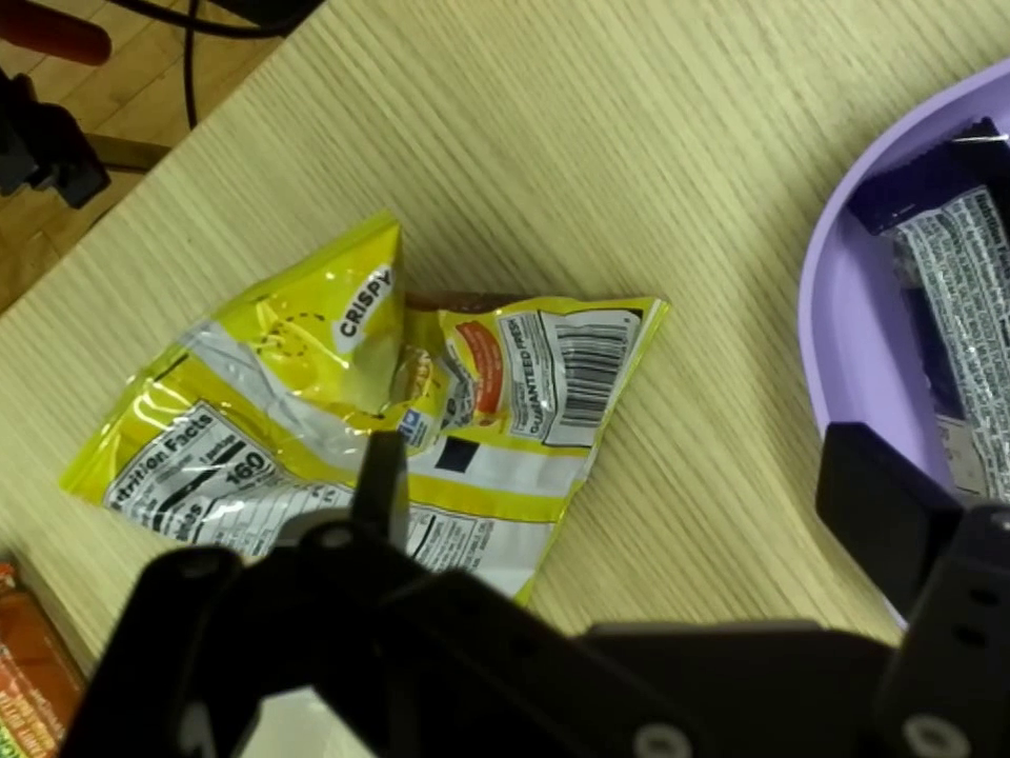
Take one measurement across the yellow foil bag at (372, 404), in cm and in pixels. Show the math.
Real span ≈ 12.4 cm
Edges: (176, 342), (587, 473)
Span in the image = √((587 − 176)² + (473 − 342)²) = 431 px
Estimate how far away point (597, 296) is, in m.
0.25
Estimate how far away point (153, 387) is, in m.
0.20
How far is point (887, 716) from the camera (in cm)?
7.2
